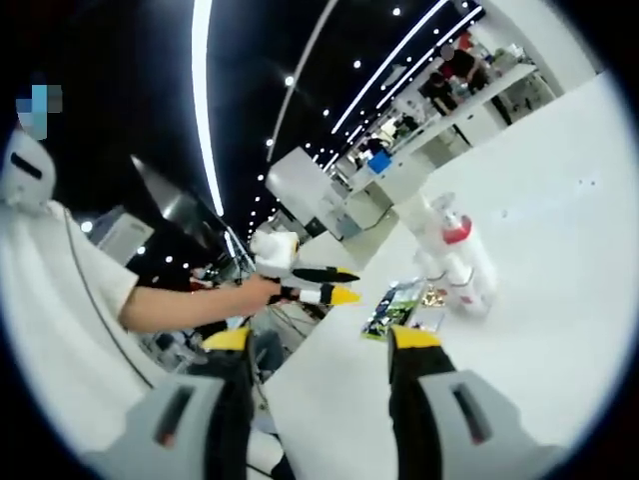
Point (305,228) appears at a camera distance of 17.1 feet.
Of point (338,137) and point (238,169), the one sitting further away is point (338,137).
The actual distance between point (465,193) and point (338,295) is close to 1.6 feet.
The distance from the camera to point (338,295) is 1.1 feet.
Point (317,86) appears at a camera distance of 10.6 feet.
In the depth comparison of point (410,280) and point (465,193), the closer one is point (410,280).
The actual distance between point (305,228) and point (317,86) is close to 10.9 feet.
